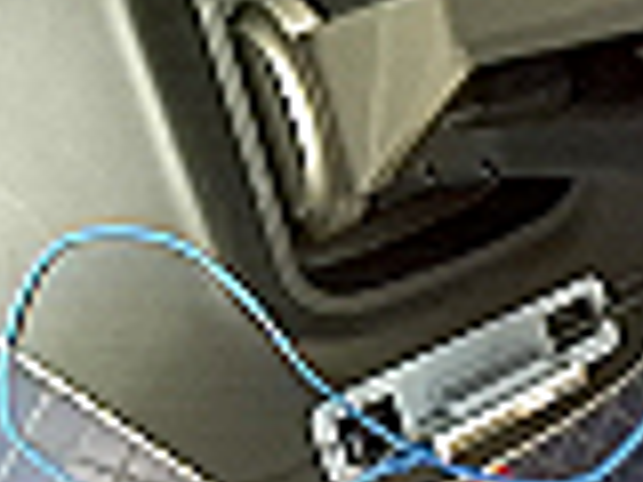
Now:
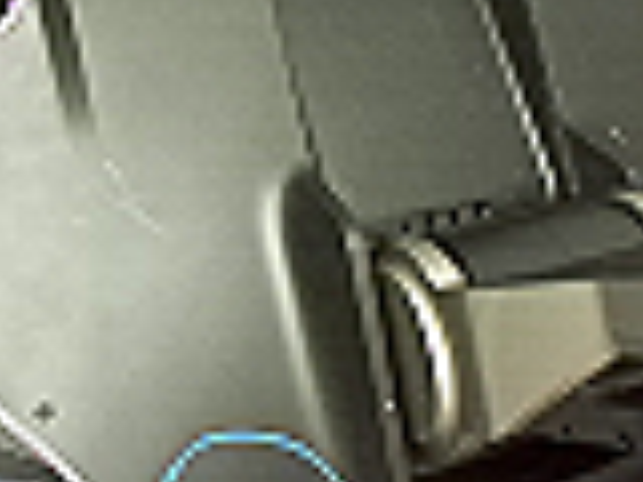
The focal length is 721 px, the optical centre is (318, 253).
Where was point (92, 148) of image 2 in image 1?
out of view
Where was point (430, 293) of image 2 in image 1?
[284, 44]
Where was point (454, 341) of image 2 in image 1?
[313, 95]
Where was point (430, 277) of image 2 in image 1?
[285, 27]
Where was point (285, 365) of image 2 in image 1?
[149, 154]
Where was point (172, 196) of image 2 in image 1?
out of view
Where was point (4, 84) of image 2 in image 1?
out of view
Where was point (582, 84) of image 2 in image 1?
out of view
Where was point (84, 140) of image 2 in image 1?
out of view
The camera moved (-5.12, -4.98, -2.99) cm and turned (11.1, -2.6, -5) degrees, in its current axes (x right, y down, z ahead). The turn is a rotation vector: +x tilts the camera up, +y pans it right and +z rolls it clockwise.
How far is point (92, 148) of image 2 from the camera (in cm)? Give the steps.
Match in image 1: out of view, so can't triangulate
Depth ≈ 40.2 cm
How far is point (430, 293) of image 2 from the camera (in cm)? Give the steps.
Match in image 1: (284, 44)
Lens distortion: small
Corrected for the turn = (284, 44) rotated by (-11.1, 2.6, 5) degrees = (329, 188)
Parallax in y = 188 - 293 = -105 px
Pixels from centre = 188 - 253 = -65 px
Depth = (focal length × move down - pixels from centre × move ahead) / parallax = (721 × (-4.98) - (-65) × (-2.99)) / (-105) = (-3590.58 - 194.35) / (-105) = -3784.93 / (-105) = 36.0 cm
